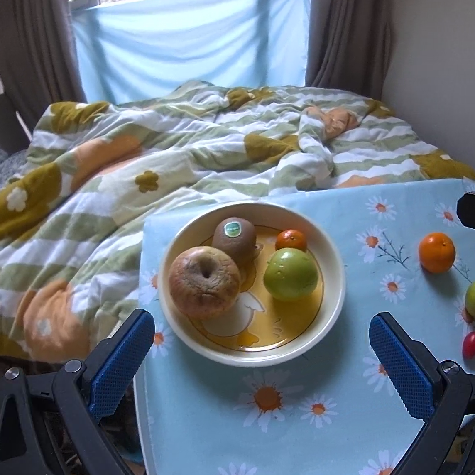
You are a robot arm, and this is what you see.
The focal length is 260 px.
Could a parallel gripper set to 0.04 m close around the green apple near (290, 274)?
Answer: no
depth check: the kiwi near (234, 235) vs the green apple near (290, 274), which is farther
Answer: the kiwi
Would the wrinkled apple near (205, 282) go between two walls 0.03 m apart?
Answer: no
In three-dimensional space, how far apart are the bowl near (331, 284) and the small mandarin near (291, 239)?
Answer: ~0.066 m
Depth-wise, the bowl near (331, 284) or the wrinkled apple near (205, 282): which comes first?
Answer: the wrinkled apple
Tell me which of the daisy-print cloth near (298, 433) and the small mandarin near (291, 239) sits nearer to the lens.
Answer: the daisy-print cloth
